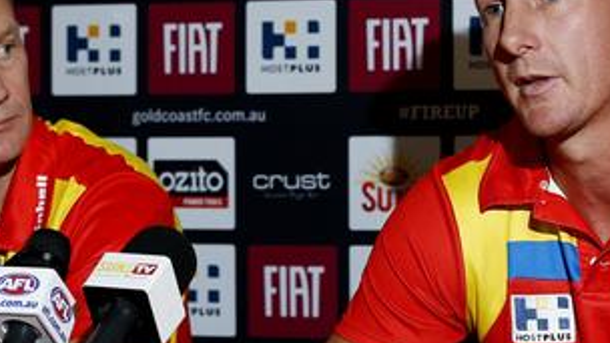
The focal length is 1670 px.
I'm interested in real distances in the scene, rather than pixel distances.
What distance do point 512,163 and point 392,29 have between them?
0.75m

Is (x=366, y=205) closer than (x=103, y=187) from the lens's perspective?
No

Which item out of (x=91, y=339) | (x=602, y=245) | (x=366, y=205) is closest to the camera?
(x=91, y=339)

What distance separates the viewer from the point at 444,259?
8.01 ft

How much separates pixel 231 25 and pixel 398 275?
973 millimetres

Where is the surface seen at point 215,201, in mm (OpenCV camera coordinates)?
(-175, 59, 3275)

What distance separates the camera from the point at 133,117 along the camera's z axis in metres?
3.34

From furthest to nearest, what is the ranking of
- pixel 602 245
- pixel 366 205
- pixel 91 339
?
1. pixel 366 205
2. pixel 602 245
3. pixel 91 339

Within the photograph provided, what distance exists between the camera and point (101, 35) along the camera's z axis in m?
3.36

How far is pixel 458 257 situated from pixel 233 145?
36.2 inches

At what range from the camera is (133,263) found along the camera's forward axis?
1726 millimetres

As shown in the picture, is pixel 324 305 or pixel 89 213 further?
pixel 324 305

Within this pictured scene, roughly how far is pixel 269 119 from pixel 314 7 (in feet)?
0.76

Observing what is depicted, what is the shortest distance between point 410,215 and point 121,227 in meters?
0.43

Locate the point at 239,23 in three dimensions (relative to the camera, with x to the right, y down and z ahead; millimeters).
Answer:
(-127, -289, 3271)

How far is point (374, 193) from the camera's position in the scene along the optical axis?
318 cm

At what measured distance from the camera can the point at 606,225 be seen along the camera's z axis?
243 cm

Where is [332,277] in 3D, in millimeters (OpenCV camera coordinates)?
(52, 204, 3210)

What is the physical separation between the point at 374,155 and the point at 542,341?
33.8 inches

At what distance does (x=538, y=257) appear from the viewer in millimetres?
2420

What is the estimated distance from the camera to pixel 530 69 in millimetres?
2385

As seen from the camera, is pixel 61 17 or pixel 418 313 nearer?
pixel 418 313

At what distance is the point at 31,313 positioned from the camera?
1.67 meters
